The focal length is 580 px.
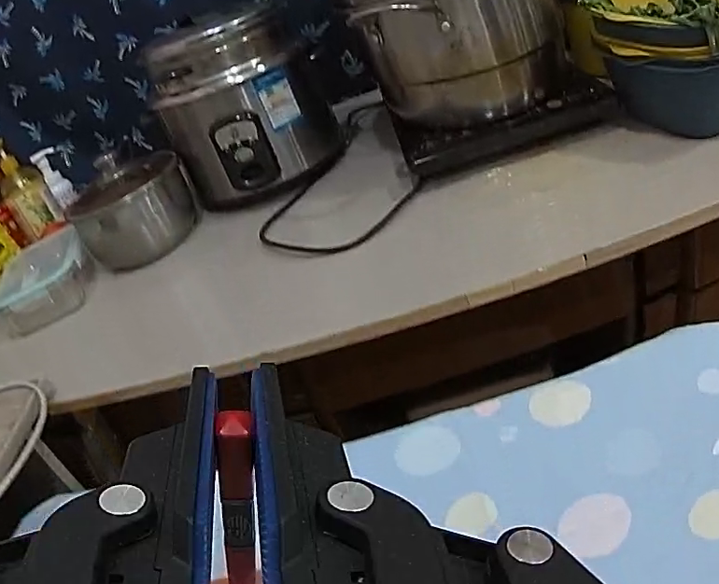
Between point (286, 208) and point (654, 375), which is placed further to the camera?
point (286, 208)

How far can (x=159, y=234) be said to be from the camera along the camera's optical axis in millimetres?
767

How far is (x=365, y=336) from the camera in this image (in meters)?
0.524

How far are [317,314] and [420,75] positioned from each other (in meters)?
0.304

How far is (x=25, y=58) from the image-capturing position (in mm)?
902

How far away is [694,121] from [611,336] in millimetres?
296

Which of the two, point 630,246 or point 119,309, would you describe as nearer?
point 630,246

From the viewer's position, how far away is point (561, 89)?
0.666 meters

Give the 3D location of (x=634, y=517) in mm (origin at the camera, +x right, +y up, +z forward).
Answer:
(179, -141, 317)

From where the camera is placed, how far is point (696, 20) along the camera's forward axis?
461 millimetres

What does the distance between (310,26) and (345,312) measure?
0.604 metres

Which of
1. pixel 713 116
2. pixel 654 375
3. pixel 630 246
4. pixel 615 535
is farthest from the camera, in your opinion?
pixel 713 116

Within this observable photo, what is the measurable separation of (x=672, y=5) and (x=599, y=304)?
351mm

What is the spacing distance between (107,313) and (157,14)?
1.796 ft

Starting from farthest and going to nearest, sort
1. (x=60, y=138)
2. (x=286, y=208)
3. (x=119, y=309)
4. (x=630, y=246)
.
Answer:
(x=60, y=138) → (x=286, y=208) → (x=119, y=309) → (x=630, y=246)

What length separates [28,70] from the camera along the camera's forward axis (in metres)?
0.917

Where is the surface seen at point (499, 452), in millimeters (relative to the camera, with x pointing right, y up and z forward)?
(103, -115, 398)

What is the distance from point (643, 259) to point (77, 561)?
2.310ft

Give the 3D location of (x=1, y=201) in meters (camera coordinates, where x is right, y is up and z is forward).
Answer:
(-0.626, 0.154, 0.872)

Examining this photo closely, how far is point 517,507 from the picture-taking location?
0.356m

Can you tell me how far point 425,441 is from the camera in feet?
1.415

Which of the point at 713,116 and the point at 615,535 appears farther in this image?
the point at 713,116

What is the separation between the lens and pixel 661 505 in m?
0.313
